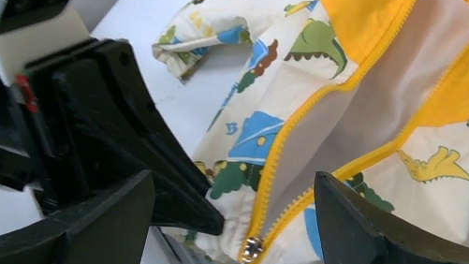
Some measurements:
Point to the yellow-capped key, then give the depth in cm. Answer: I can't see the yellow-capped key here.
